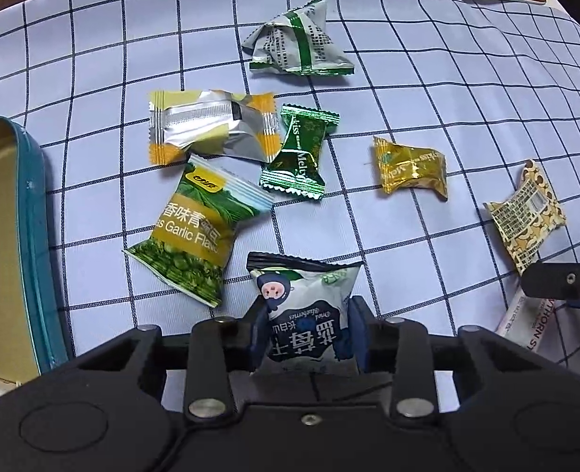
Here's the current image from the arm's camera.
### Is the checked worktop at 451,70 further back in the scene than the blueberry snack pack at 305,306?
yes

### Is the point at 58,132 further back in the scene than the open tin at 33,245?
yes

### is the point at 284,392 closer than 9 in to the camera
yes

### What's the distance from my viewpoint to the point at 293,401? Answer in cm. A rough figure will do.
16 cm

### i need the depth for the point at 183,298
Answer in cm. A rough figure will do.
17 cm

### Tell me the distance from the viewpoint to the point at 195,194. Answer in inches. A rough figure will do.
6 in

